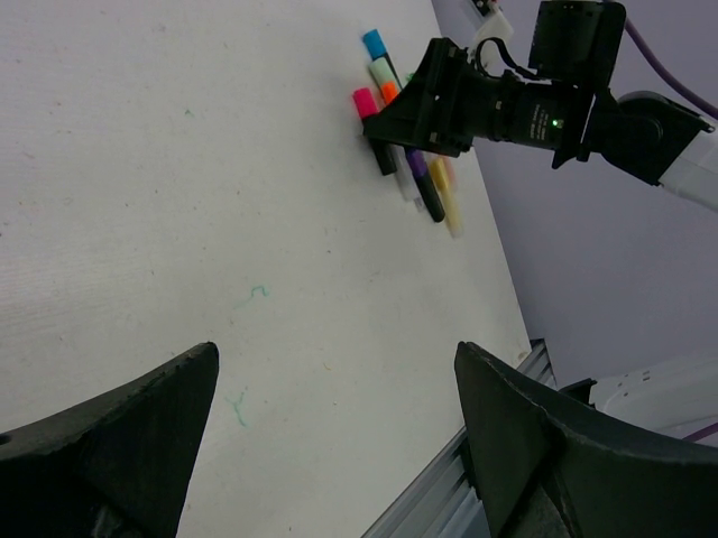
Question: Robot, is the pink cap under 20 centimetres from your finger tips?
Answer: No

Question: how far do I still have to push forward to be even with the small green scribble at (236, 404)
Measure in centimeters. Round it. Number only.
Answer: 6

Question: Looking at the gripper, is the small green scribble at (236, 404) off to its left or its right?
Answer: left

